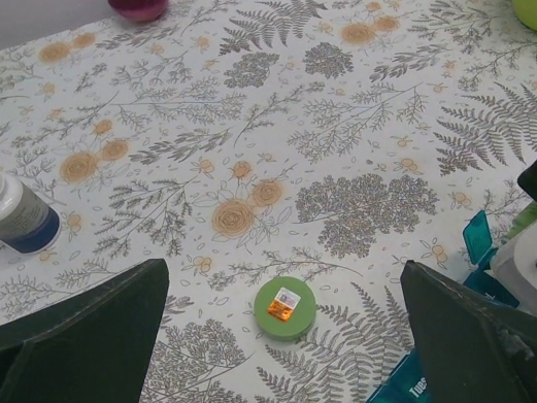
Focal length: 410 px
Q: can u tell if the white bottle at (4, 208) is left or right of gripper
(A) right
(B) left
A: B
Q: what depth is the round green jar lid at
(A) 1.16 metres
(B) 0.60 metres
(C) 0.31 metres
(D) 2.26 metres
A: C
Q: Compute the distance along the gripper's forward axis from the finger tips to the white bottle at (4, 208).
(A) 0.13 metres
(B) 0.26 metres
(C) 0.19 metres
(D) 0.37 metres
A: A
